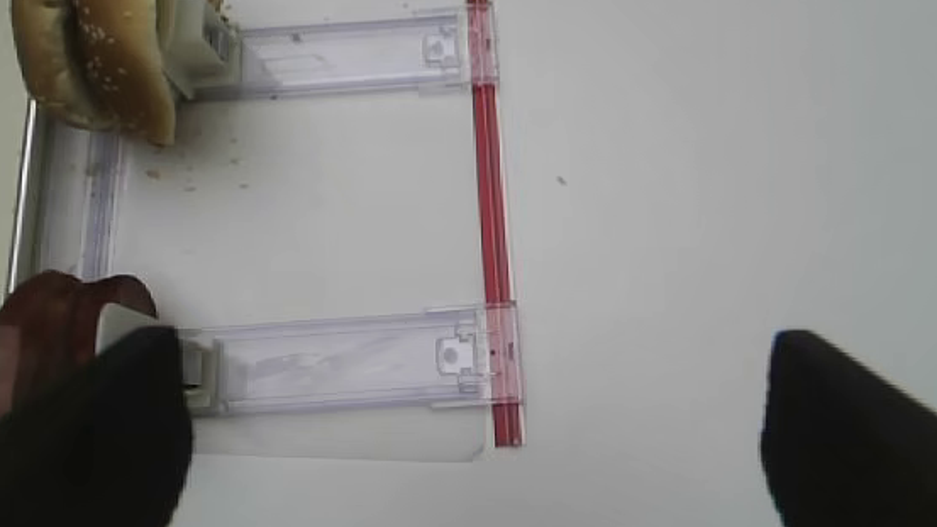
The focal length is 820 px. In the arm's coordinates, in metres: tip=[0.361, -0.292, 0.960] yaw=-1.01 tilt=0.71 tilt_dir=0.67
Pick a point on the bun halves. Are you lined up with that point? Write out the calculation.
Bun halves: pixel (99, 12)
Spot straight below the gripper: (522, 425)
Offset right in the picture: about -0.134 m
Offset up in the picture: about 0.129 m
Picture right, in the arm's axes = (cos(yaw), sin(yaw)) = (cos(-1.01), sin(-1.01)) = (0.532, -0.847)
Picture up, in the arm's axes = (-sin(yaw), cos(yaw)) = (0.847, 0.532)
Move = offset right * picture right + offset up * picture up = -0.134 * (0.532, -0.847) + 0.129 * (0.847, 0.532) = (0.038, 0.182) m
Goal = tip + move = (0.361, -0.292) + (0.038, 0.182) = (0.399, -0.110) m
Distance to move = sqrt(0.038^2 + 0.182^2) = 0.186 m
Lined up (within 0.02 m)? 0.186 >= 0.02, so no
